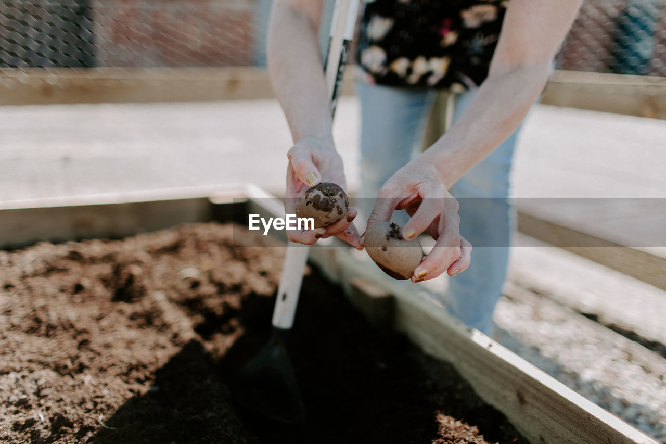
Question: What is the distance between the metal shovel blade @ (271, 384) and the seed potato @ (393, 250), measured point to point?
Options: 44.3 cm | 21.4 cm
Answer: 44.3 cm

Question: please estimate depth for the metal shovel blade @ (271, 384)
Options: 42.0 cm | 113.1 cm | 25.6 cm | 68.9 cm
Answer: 113.1 cm

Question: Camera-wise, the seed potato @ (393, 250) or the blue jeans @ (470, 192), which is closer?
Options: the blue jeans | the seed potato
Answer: the seed potato

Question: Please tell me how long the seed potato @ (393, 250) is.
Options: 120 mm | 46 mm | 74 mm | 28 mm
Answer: 74 mm

